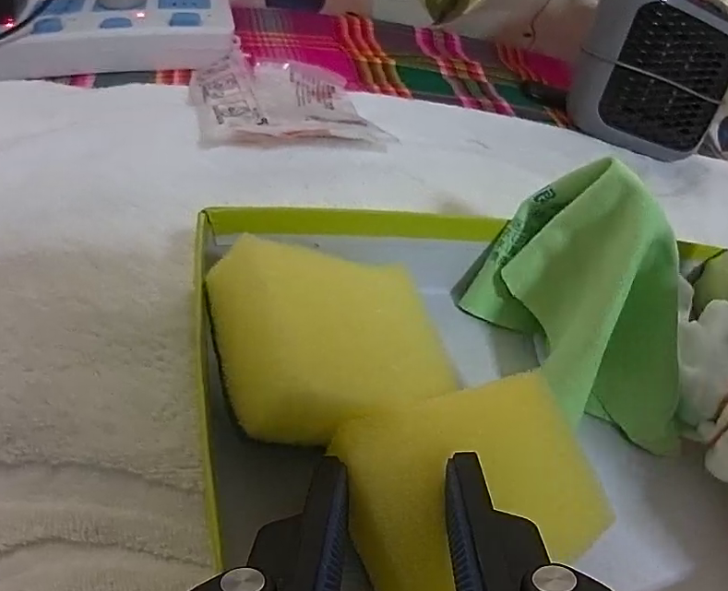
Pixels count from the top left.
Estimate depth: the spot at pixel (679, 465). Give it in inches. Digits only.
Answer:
7.0
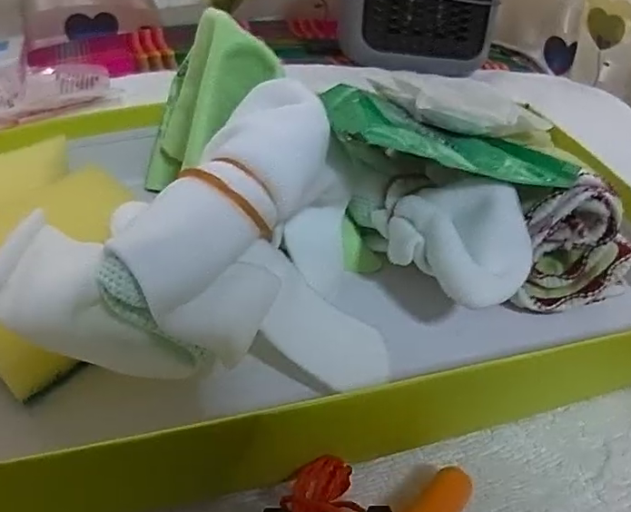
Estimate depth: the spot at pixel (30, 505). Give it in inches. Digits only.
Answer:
3.8
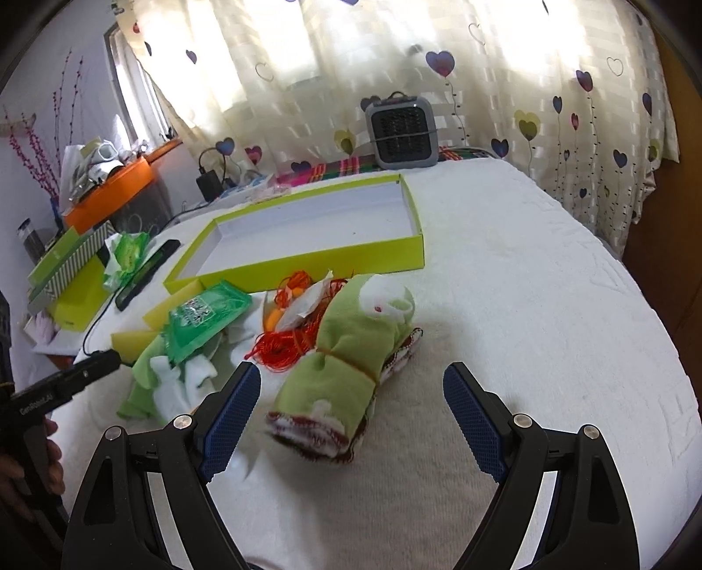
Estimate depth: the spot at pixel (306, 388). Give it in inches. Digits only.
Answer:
4.7
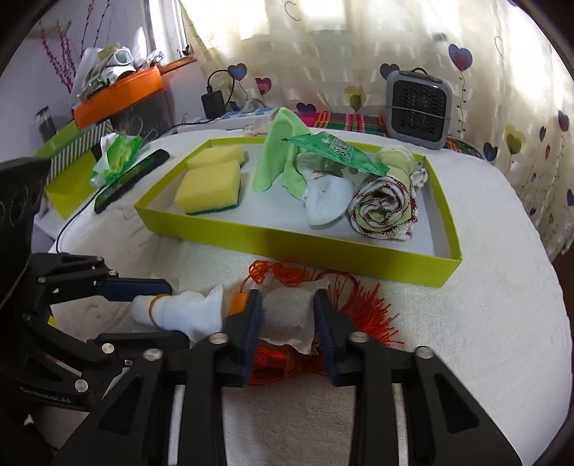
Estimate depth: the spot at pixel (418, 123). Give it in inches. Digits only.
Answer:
11.1
